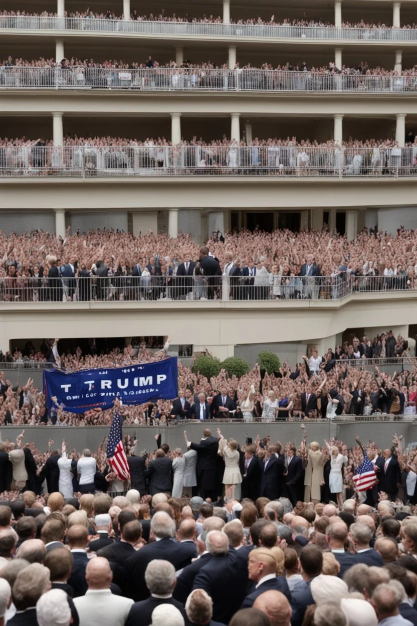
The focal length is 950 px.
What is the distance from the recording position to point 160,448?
725 inches

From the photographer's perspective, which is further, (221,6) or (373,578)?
(221,6)

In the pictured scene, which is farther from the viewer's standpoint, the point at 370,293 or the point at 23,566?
the point at 370,293

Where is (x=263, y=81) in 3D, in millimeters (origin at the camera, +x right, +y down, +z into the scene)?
(2265, -9460, 38656)

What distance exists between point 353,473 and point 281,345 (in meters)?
13.0

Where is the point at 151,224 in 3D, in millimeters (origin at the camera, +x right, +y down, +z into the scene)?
(-2374, -3691, 39438)

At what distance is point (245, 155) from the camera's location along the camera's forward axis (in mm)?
36969

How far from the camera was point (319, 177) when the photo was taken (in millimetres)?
37531

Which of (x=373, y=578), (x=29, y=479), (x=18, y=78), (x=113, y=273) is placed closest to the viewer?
(x=373, y=578)

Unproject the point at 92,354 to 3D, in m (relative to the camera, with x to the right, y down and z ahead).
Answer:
(-3.86, 1.38, 31.48)

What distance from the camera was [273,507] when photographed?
11.5 meters

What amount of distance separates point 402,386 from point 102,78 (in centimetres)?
1936

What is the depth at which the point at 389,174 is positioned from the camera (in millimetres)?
38531

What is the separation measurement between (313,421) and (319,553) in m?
14.1

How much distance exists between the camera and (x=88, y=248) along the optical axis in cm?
3200

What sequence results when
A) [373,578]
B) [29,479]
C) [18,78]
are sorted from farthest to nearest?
[18,78] → [29,479] → [373,578]

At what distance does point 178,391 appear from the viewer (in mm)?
22812

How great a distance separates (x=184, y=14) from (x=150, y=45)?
104 inches

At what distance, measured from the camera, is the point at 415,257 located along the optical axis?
1336 inches

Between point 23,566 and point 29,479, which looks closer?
point 23,566

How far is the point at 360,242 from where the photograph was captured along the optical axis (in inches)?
1452

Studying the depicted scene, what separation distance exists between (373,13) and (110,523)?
3750 centimetres

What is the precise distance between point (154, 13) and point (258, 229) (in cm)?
1051
